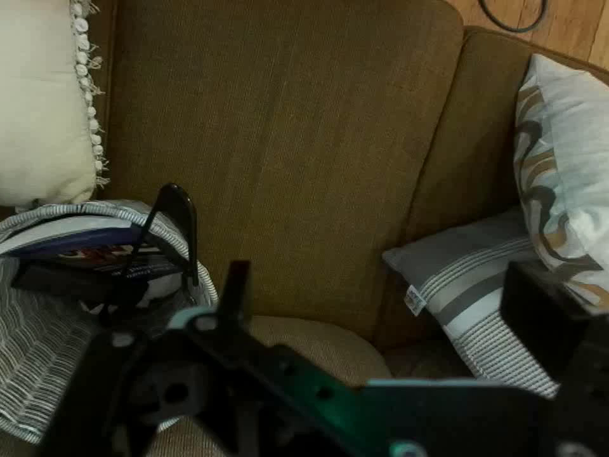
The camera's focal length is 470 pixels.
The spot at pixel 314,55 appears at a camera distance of 72 cm.
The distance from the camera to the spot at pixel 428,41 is 77 cm.
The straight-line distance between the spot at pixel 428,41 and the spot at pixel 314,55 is 20 cm.
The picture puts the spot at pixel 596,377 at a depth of 9 cm.
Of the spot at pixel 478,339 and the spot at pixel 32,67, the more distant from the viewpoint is the spot at pixel 478,339.
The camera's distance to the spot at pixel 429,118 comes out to 81 cm.
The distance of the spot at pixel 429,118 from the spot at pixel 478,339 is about 37 cm.
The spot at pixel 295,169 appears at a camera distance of 75 cm.
